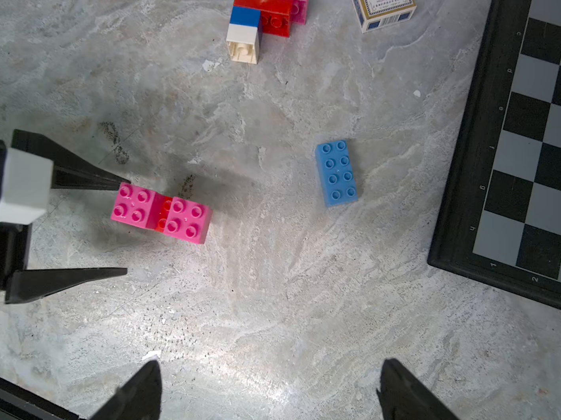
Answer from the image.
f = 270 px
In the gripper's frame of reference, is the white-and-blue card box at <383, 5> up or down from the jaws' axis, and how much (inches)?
6.2 up
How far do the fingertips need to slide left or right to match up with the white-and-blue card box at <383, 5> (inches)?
5.1 to the right
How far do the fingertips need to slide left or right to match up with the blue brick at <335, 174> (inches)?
2.8 to the right
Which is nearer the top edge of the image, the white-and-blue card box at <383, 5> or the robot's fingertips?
The white-and-blue card box at <383, 5>
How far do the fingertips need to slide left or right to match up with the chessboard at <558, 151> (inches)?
11.4 to the right
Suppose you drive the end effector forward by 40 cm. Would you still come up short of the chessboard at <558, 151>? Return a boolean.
False
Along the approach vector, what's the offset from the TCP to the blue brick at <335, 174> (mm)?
210
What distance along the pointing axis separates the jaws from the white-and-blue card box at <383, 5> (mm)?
313
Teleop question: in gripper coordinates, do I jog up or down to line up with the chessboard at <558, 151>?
up
